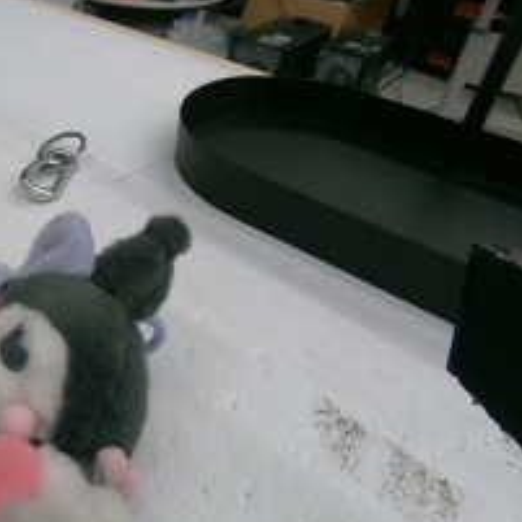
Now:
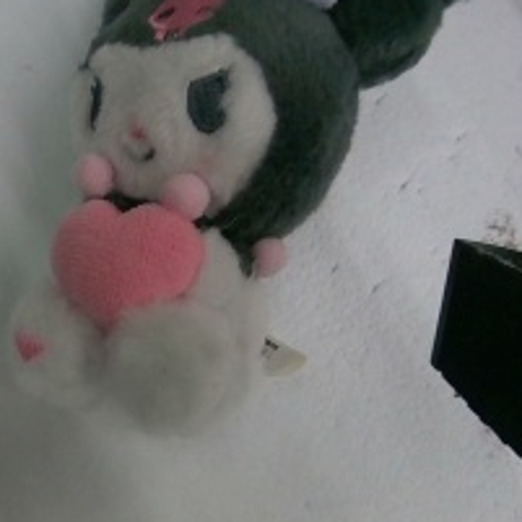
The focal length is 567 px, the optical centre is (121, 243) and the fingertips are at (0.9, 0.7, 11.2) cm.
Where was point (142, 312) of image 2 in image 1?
out of view
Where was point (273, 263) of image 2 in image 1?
[118, 467]
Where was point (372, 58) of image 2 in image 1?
[132, 298]
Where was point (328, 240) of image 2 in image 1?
[189, 467]
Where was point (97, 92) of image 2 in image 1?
out of view
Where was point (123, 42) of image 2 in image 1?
out of view
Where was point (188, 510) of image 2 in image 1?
out of view
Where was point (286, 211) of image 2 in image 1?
[109, 417]
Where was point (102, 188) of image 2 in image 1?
out of view
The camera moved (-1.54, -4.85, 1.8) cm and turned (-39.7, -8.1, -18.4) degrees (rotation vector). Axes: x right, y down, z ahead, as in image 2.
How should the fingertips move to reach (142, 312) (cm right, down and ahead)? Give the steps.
Match in image 1: out of view, so can't triangulate
Depth ≈ 9.9 cm
Right of the camera = (x - centre x) · depth / focal length = (142 - 121) · 9.9 / 567 = 0.4 cm
Down from the camera = (y - centre y) · depth / focal length = (312 - 243) · 9.9 / 567 = 1.2 cm
From the fingertips = (right, down, depth) - fingertips = (0.4, 1.2, 9.9) - (0.9, 0.7, 11.2) = (-0.5, 0.5, -1.3) cm
Is that point where the fingertips would close? yes
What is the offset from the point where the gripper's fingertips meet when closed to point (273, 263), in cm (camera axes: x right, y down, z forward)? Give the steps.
Match in image 1: (118, 467)
Lens distortion: small
Corrected for the turn = (118, 467) rotated by (39.7, 8.1, 18.4) degrees = (195, 65)
Parallax in y = 65 - 263 = -198 px
Pixels from centre = 65 - 243 = -178 px
Depth = (focal length · move down - pixels from centre · move ahead) / parallax = (567 · (-4.85) - (-178) · 1.8) / (-198) = (-2749.95 - (-320.4)) / (-198) = -2429.55 / (-198) = 12.3 cm
Right of the camera = (x - centre x) · depth / focal length = (273 - 121) · 12.3 / 567 = 3.3 cm
Down from the camera = (y - centre y) · depth / focal length = (263 - 243) · 12.3 / 567 = 0.4 cm
From the fingertips = (right, down, depth) - fingertips = (3.3, 0.4, 12.3) - (0.9, 0.7, 11.2) = (2.4, -0.3, 1.1) cm
Is that point where the fingertips would close? maybe
